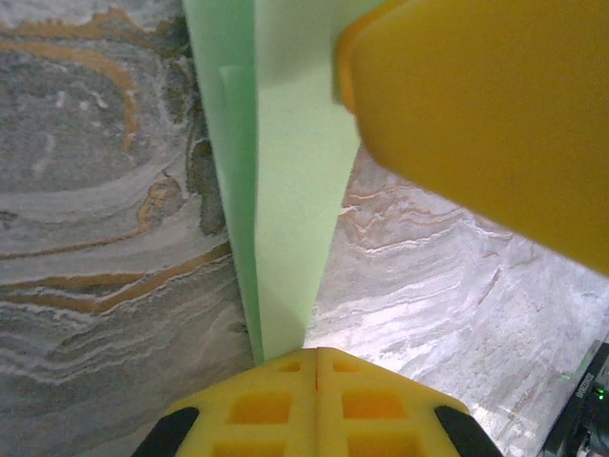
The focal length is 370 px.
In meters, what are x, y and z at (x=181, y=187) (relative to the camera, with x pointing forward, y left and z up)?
(0.070, 0.024, 0.008)

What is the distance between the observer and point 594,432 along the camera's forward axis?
361 mm

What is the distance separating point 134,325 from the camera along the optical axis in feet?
0.224

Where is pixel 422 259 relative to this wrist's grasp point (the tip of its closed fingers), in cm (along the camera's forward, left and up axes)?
(3.8, -3.9, 2.4)

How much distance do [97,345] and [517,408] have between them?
10.58 inches

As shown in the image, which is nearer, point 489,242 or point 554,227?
point 554,227

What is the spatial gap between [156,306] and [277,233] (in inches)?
1.06

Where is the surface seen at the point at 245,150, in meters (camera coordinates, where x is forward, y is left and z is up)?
(0.069, 0.012, 0.015)

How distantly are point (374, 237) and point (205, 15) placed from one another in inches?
2.84

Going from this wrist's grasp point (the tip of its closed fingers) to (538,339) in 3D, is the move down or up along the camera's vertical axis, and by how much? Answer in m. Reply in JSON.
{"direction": "down", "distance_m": 0.039}

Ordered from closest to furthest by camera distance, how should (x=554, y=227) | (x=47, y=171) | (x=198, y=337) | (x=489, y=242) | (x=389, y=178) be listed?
(x=554, y=227), (x=47, y=171), (x=198, y=337), (x=389, y=178), (x=489, y=242)

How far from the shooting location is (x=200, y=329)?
0.255 ft

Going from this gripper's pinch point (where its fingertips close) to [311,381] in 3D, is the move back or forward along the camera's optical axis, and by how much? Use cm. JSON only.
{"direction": "back", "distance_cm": 2.1}

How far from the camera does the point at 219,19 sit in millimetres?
63

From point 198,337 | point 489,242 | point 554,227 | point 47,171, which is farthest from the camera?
point 489,242

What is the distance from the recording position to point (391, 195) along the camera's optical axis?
11.3 cm

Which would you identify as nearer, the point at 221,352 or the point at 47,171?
the point at 47,171

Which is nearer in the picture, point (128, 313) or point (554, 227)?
point (554, 227)

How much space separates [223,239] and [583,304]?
364 mm

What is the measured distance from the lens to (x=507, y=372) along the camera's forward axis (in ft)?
0.713

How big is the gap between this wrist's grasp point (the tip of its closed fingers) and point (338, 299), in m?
0.021

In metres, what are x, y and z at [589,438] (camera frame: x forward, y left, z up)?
(0.365, -0.277, -0.207)

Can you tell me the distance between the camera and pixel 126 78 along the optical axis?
0.060m

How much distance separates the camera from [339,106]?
74 mm

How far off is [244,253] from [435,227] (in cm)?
8.2

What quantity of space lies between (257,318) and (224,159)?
0.116 feet

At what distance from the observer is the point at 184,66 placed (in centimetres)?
6.6
